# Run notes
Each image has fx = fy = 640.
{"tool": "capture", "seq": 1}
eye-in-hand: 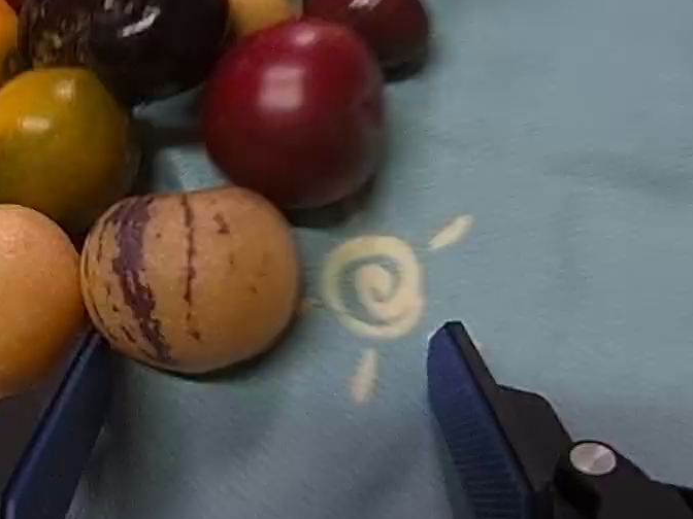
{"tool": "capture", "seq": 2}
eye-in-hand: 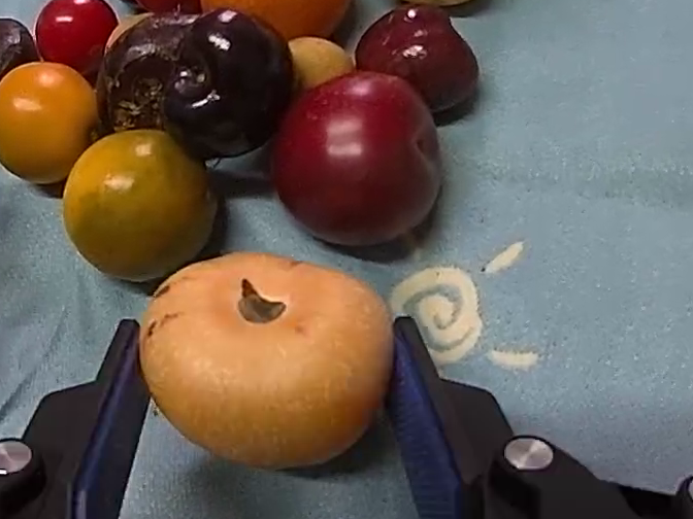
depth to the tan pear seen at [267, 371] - 9.6 cm.
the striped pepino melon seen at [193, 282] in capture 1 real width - 3.9 cm.
